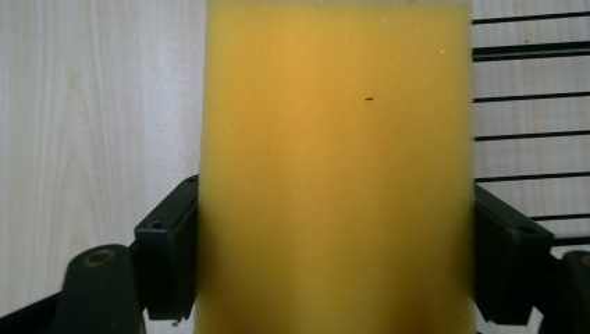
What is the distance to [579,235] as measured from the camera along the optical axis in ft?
0.537

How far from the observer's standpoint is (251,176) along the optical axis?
6.4cm

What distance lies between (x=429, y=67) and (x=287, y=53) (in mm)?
31

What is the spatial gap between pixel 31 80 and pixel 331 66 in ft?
0.617

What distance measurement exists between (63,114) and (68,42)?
42mm

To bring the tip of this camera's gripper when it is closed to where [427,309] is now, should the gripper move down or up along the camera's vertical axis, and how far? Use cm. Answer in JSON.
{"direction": "down", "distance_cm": 2.3}

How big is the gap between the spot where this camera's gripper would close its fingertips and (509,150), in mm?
124

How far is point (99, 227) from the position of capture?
0.162 meters

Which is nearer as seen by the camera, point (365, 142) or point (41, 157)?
point (365, 142)

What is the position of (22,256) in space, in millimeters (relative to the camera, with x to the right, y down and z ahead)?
(-145, 48, 161)

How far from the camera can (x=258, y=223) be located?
64 millimetres

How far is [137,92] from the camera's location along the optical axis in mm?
168

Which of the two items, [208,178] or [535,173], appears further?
[535,173]

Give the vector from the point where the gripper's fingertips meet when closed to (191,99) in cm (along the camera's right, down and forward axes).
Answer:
(-6.6, -4.4, 5.5)

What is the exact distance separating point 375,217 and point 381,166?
0.036 feet

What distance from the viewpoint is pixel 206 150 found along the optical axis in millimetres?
70

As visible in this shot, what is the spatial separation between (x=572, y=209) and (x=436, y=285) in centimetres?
15.8

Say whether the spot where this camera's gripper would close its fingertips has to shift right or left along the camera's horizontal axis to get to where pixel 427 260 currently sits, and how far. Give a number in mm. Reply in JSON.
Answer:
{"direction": "right", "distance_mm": 19}

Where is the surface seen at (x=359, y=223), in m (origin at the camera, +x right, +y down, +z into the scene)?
(0.014, 0.012, 0.063)

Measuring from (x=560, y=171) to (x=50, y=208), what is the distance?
0.279m

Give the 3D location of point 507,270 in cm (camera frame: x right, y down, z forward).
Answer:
(4.4, 2.1, 6.1)

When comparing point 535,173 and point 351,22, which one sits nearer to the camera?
point 351,22

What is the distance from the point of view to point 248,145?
6.5 centimetres

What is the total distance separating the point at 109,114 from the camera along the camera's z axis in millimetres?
167

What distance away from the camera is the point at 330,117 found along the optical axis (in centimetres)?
6.4
